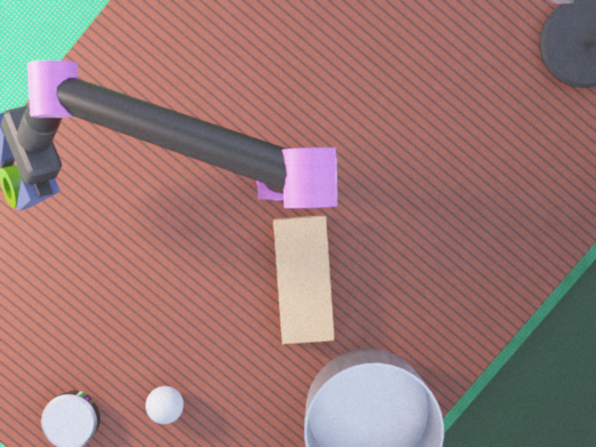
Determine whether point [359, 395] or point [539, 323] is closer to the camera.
Point [359, 395].

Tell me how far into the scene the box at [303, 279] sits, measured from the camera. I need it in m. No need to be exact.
1.3 meters.

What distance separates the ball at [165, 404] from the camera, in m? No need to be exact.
1.3 meters.

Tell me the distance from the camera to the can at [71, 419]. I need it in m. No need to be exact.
1.3 meters.

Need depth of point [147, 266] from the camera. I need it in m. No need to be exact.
1.3 meters.

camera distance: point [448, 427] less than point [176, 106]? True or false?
False.

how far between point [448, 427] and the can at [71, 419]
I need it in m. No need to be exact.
1.0 meters.

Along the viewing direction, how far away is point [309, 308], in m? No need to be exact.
1.3 meters.

